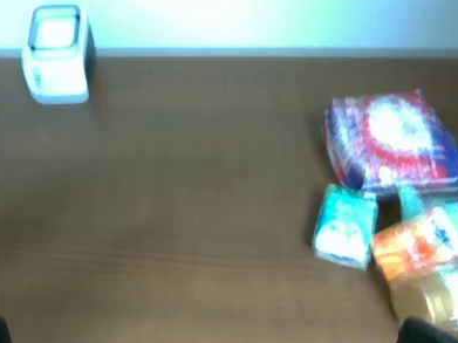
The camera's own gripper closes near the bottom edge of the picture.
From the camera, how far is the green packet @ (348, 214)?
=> The distance from the camera to the green packet @ (348, 214) comes out to 39.5 centimeters.
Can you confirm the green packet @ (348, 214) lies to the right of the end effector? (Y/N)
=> Y
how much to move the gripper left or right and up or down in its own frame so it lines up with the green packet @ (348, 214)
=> To center the green packet @ (348, 214) on the tool axis, the gripper moves 15.5 centimeters right and 10.7 centimeters down.
